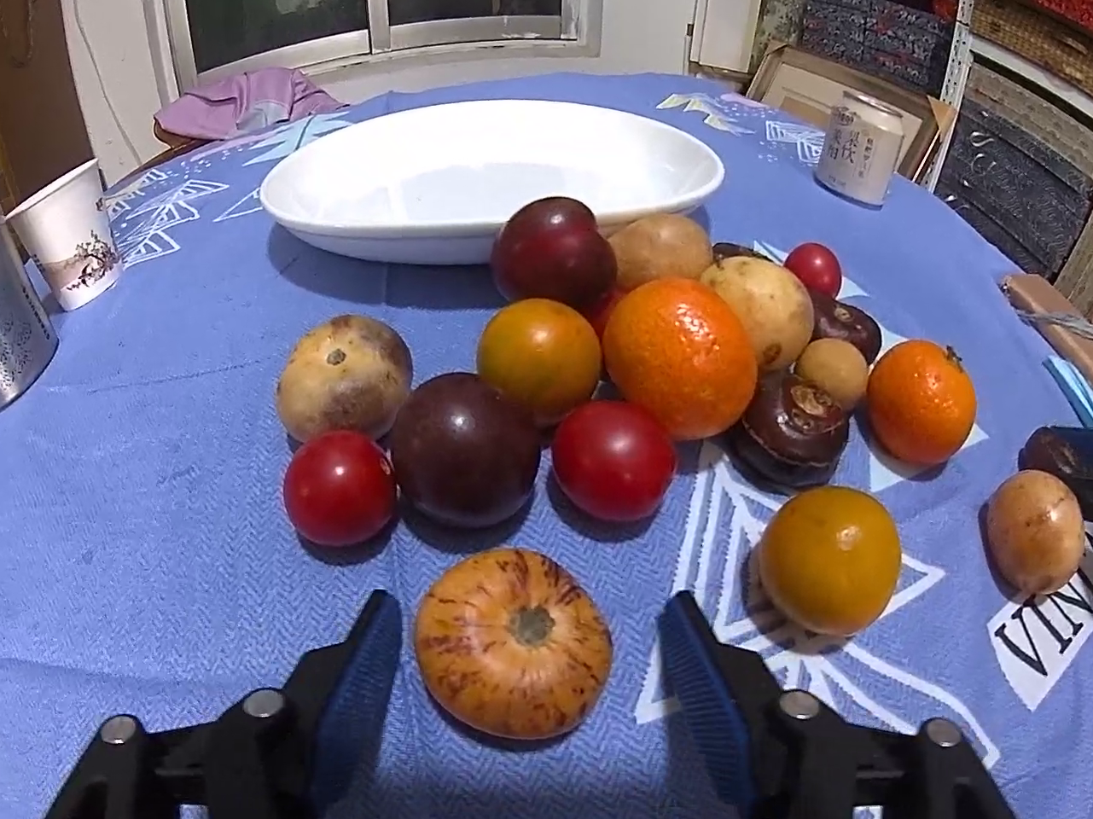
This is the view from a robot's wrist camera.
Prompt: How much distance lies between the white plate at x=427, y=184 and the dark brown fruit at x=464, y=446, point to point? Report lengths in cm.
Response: Around 23.5 centimetres.

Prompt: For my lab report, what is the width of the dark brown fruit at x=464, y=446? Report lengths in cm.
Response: 3.8 centimetres

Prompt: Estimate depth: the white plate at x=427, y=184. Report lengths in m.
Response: Roughly 0.278 metres.

